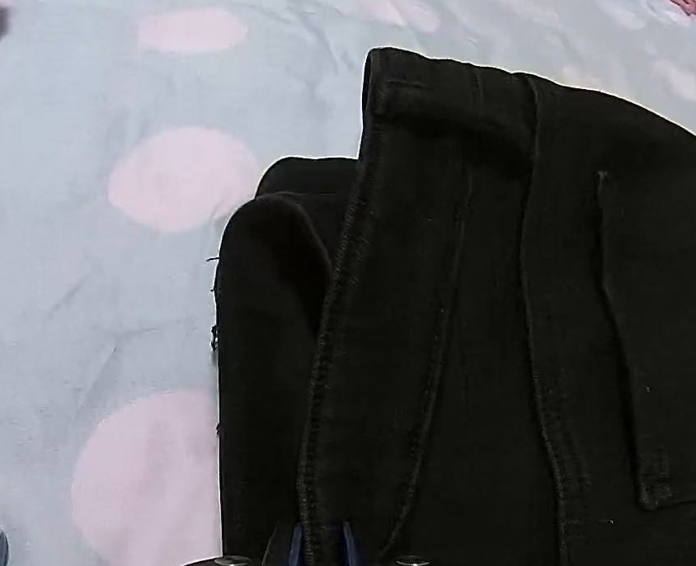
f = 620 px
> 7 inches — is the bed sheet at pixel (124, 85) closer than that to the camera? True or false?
False
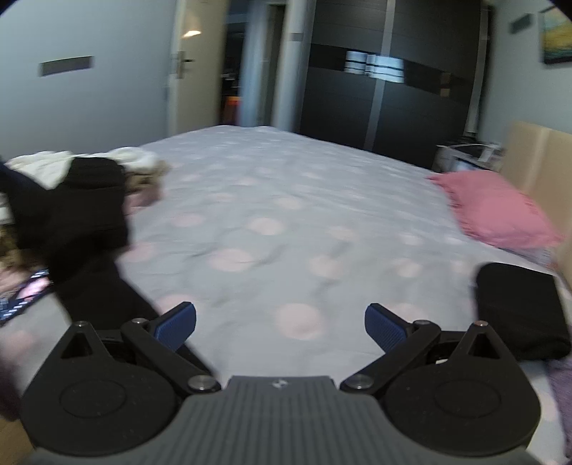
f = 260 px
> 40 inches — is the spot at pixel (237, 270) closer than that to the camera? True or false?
True
